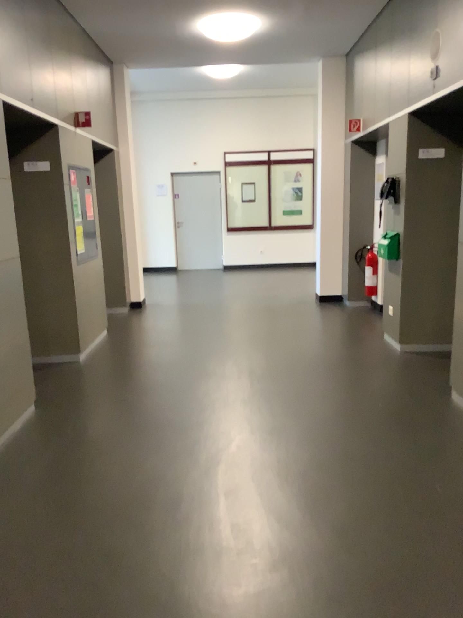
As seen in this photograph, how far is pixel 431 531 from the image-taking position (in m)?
2.19

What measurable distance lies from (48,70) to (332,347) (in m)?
3.46

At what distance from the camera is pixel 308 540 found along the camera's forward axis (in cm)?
215

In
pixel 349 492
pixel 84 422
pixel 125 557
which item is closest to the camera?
pixel 125 557

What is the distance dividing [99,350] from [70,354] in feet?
1.10

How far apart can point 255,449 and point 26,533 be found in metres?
1.27

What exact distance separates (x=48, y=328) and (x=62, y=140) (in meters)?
1.68

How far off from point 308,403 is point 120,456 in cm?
137

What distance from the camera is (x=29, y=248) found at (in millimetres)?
4410

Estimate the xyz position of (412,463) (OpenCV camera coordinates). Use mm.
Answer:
(972, 844, 2740)

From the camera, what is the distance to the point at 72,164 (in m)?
4.78

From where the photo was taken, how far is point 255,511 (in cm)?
236

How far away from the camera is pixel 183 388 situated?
3.92m

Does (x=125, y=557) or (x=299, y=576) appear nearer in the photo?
(x=299, y=576)

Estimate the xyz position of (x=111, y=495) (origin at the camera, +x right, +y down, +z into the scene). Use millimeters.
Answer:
(-604, 932, 2520)

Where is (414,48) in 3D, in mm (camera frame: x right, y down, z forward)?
(1451, -2058, 4035)

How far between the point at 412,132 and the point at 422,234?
877 millimetres

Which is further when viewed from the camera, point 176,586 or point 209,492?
point 209,492

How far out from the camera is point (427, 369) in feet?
13.9

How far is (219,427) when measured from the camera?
10.6 feet

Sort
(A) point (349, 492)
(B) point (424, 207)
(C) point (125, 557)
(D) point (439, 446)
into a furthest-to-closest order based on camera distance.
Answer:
(B) point (424, 207), (D) point (439, 446), (A) point (349, 492), (C) point (125, 557)

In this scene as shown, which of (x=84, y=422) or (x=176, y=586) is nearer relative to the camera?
(x=176, y=586)

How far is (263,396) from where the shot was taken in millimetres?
3729
